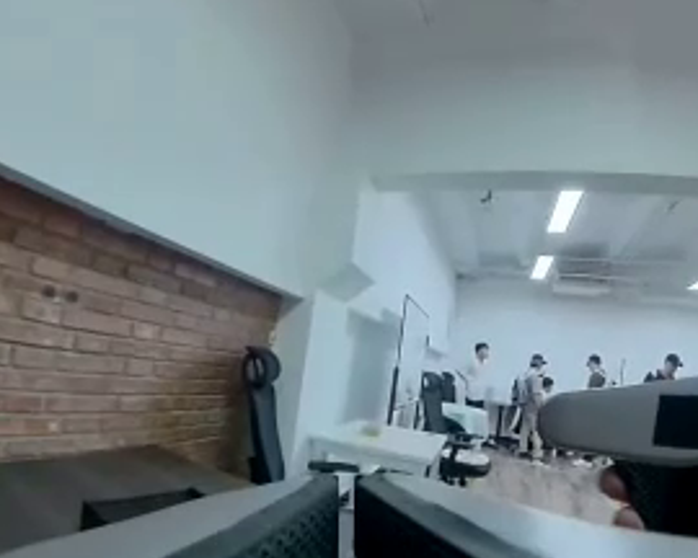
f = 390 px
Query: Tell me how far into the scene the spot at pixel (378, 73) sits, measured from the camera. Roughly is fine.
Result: roughly 212cm
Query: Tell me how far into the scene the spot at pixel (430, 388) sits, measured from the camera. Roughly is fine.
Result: roughly 311cm
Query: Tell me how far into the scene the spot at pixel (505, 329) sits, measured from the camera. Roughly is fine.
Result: roughly 538cm
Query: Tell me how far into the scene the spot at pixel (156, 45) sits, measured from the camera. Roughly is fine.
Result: roughly 95cm
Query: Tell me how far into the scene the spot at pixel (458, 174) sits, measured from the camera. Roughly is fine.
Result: roughly 186cm
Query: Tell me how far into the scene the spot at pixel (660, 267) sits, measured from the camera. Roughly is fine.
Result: roughly 490cm
